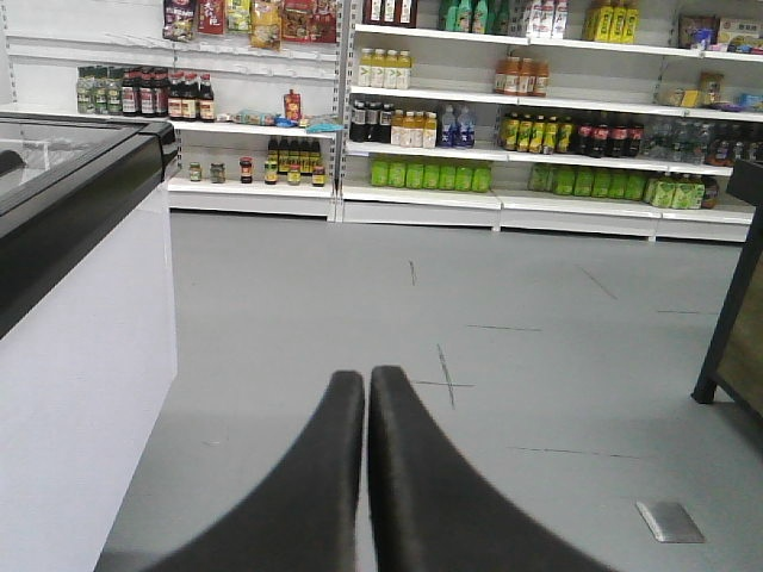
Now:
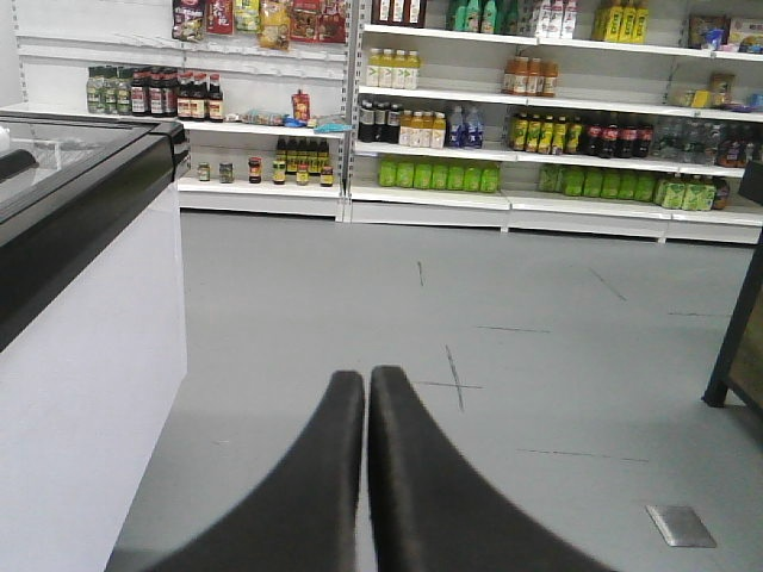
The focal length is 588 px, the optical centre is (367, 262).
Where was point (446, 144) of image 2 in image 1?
[438, 144]
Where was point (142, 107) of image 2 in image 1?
[133, 107]
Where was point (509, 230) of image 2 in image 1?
[501, 229]
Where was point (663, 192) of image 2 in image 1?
[653, 191]
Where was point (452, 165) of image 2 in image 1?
[444, 164]
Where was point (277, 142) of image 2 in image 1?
[268, 142]
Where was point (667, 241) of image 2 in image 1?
[657, 239]
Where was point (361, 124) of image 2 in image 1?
[353, 124]
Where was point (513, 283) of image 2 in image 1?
[504, 282]
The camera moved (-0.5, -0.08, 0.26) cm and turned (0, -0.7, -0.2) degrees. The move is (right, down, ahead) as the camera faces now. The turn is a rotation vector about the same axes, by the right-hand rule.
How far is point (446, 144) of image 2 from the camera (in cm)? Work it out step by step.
Same point in image 1: (438, 144)
Lens distortion: small
With the camera's turn undone = (438, 144) rotated by (0, 0.7, 0.2) degrees = (446, 144)
Shift in x = 446 - 446 = 0 px, too small to triangulate
Estimated depth ≈ 325.3 cm
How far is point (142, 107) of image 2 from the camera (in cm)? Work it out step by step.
Same point in image 1: (133, 107)
Lens distortion: small
With the camera's turn undone = (133, 107) rotated by (0, 0.7, 0.2) degrees = (142, 107)
Shift in x = 142 - 142 = 0 px, too small to triangulate
Estimated depth ≈ 312.5 cm
